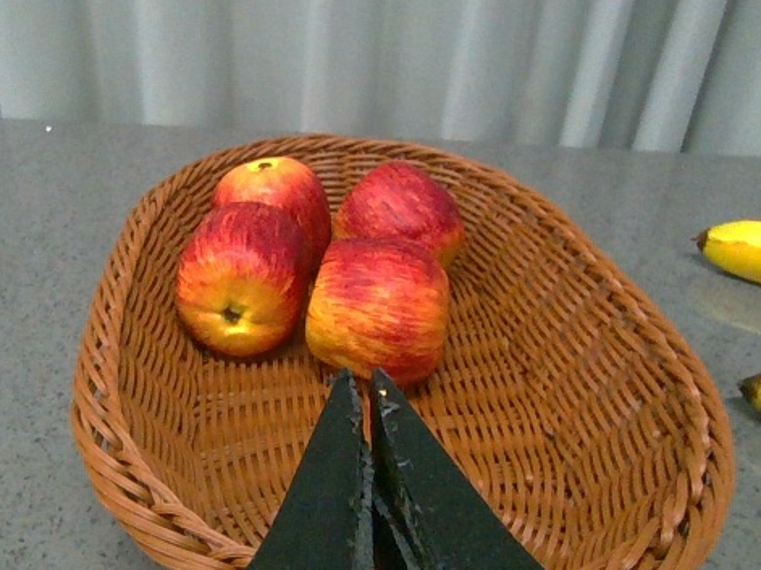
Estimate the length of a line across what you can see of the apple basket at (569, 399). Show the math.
Physical span ~ 23.1 cm
Opposite edges: (78, 359), (716, 389)
Span in pixels = sqrt((716 - 78)**2 + (389 - 359)**2) = 639 px
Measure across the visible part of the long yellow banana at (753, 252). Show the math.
Physical span ~ 3.9 cm
Opposite edges: (748, 280), (760, 221)
Span in pixels = sqrt((760 - 748)**2 + (280 - 221)**2) = 60 px
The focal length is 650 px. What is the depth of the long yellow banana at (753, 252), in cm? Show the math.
Distance = focal length * physical span / span in pixels = 650 * 3.9 / 60 = 42.2 cm
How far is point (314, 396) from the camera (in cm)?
30.4
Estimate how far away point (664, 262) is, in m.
0.449
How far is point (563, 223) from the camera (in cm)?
34.4
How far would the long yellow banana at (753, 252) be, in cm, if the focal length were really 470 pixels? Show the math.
Distance = focal length * physical span / span in pixels = 470 * 3.9 / 60 = 30.6 cm
